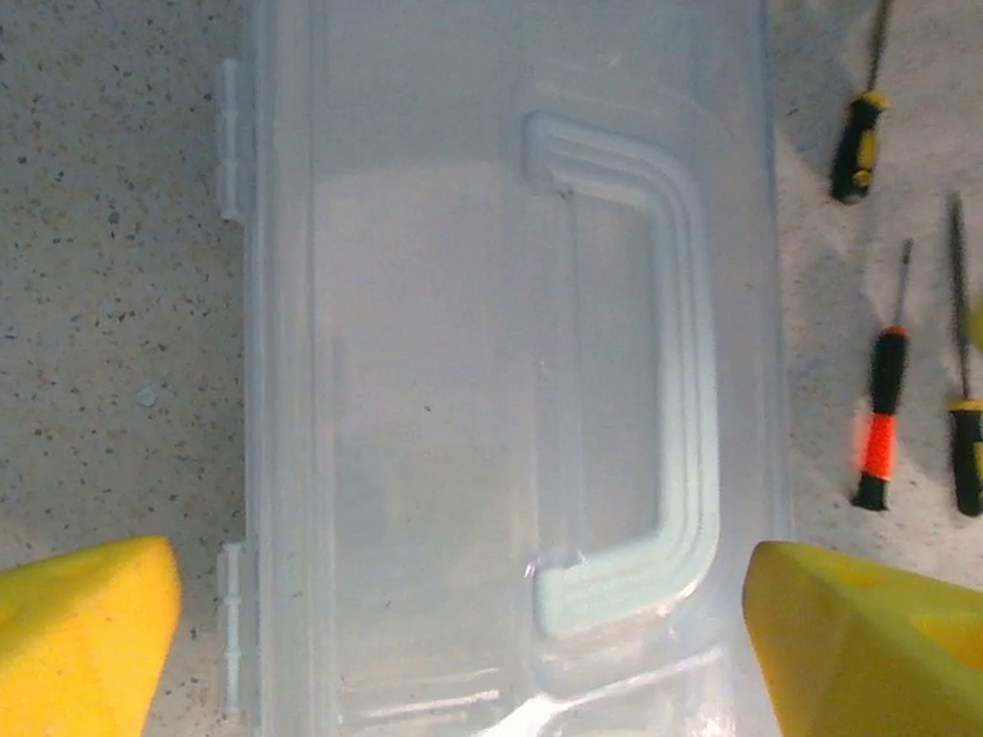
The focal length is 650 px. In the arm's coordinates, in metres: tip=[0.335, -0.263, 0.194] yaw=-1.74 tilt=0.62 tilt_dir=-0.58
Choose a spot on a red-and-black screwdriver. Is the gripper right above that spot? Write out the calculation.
Red-and-black screwdriver: pixel (892, 345)
Going straight down, the gripper lands at: (342, 455)
Offset right in the image ≈ 0.277 m
Offset up in the image ≈ 0.051 m
Image right, in the arm's axes = (cos(yaw), sin(yaw)) = (cos(-1.74), sin(-1.74)) = (-0.168, -0.986)
Image up, in the arm's axes = (-sin(yaw), cos(yaw)) = (0.986, -0.168)
Move = offset right · image right + offset up · image up = 0.277 · (-0.168, -0.986) + 0.051 · (0.986, -0.168) = (0.004, -0.282) m
Target = tip + move = (0.335, -0.263) + (0.004, -0.282) = (0.339, -0.545) m
Length of the move = √(0.004² + (-0.282)²) = 0.282 m
Lined up (within 0.02 m)? 0.282 ≥ 0.02, so no
